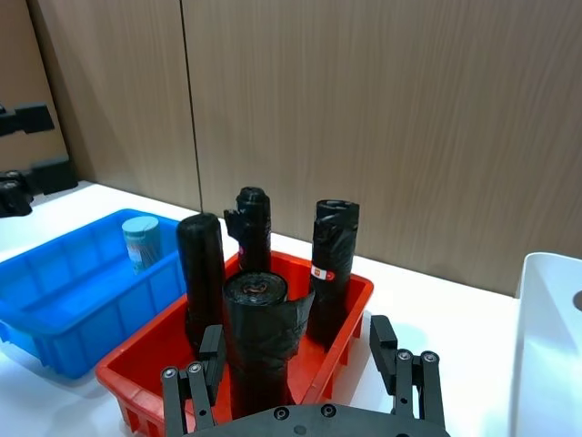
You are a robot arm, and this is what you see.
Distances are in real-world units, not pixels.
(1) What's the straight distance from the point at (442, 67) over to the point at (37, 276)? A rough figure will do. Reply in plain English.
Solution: It comes to 579 mm.
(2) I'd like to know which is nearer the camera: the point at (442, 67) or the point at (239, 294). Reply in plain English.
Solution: The point at (239, 294) is the nearer one.
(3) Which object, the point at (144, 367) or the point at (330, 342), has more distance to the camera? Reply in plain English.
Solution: The point at (330, 342), I'd say.
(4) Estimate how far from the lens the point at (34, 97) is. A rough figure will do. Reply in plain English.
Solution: Looks like 762 mm.
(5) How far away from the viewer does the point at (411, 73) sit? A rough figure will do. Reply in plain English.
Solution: Approximately 457 mm.
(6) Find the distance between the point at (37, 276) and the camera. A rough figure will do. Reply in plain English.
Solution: Close to 463 mm.
